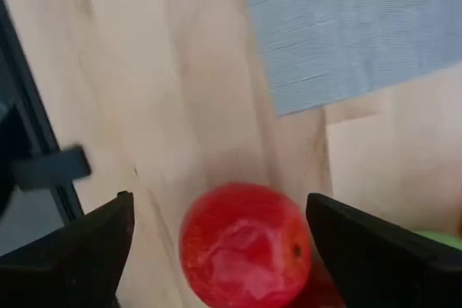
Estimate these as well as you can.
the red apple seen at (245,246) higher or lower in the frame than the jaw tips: lower
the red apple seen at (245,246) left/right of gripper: right
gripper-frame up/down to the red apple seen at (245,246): 0.042 m down
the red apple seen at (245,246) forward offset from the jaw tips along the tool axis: 0.026 m
